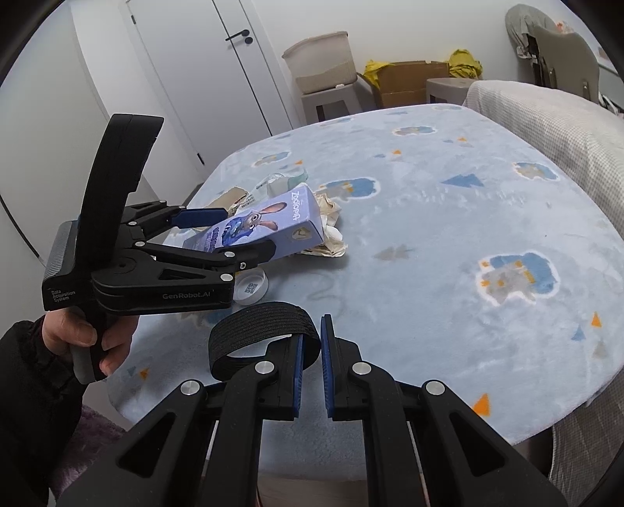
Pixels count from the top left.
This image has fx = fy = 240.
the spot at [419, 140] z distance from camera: 34 cm
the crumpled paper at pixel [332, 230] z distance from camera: 20 cm
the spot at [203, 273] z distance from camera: 12 cm
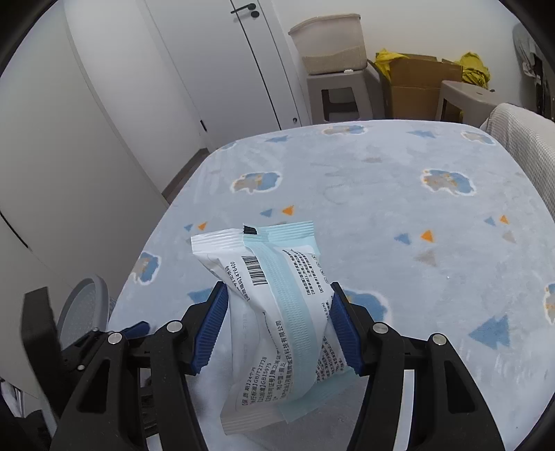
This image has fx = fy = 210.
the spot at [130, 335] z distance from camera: 17 cm
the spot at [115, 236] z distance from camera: 60 cm
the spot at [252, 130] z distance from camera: 147 cm
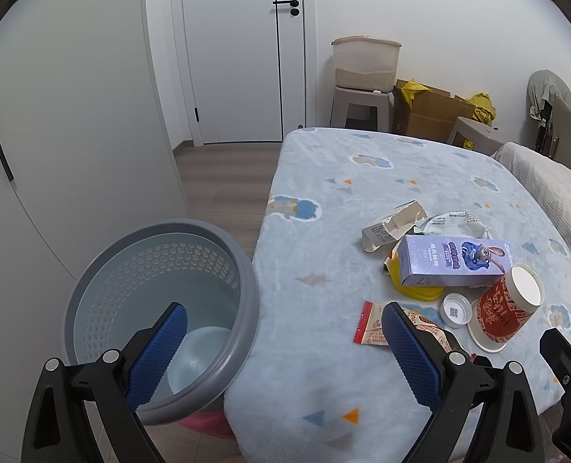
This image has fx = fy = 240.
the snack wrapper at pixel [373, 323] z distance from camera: 21 cm
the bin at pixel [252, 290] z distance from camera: 22 cm
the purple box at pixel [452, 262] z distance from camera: 19 cm
